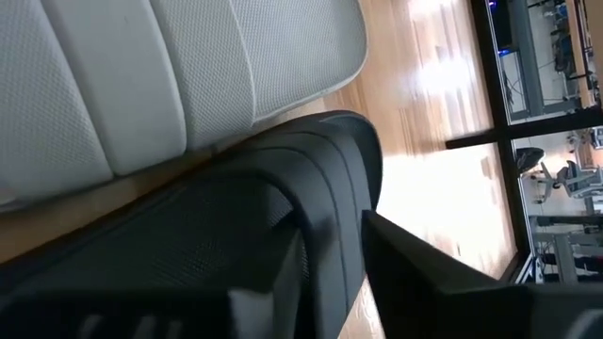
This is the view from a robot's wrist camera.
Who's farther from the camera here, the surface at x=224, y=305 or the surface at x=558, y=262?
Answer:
The surface at x=558, y=262 is further away.
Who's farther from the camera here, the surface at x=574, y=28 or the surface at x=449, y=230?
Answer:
The surface at x=574, y=28 is further away.
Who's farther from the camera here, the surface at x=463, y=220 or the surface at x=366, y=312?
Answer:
The surface at x=463, y=220 is further away.
